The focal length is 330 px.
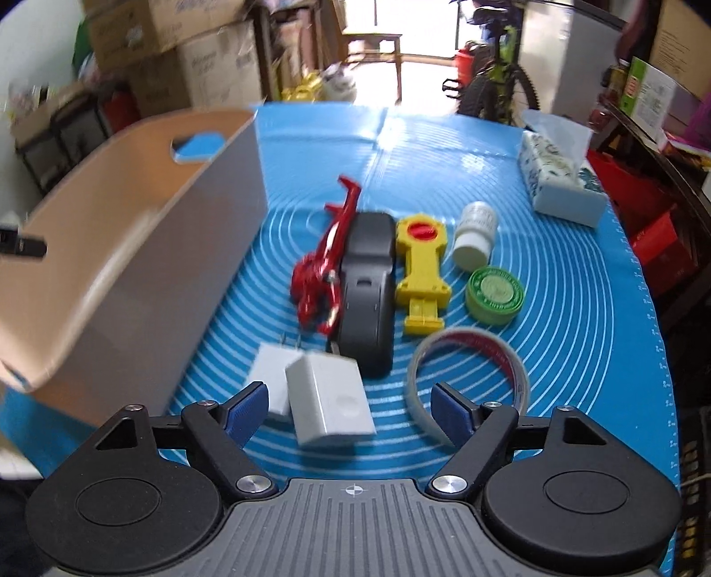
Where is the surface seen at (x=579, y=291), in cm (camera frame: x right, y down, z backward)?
(21.4, -2.1, -26.5)

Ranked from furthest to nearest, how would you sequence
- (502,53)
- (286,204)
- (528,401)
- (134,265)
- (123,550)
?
1. (502,53)
2. (286,204)
3. (528,401)
4. (134,265)
5. (123,550)

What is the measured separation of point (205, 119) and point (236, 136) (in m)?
0.104

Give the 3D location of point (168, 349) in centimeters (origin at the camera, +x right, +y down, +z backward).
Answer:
(-12.6, 2.5, -19.9)

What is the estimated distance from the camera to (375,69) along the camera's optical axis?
6.167 ft

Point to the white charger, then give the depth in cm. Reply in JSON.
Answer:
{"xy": [329, 401], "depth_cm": 17.6}

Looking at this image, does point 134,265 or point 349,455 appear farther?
point 349,455

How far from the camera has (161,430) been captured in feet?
0.266

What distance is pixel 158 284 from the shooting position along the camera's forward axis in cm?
17.3

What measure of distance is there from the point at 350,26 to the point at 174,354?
2.158m

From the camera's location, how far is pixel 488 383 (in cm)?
22.1

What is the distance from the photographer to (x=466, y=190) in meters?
0.353

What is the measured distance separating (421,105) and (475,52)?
50.9 cm

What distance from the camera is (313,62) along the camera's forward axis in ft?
4.826

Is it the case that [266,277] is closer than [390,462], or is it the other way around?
[390,462]

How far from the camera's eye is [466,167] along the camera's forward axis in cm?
38.2

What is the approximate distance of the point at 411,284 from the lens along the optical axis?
0.247 meters

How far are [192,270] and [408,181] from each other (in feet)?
0.867
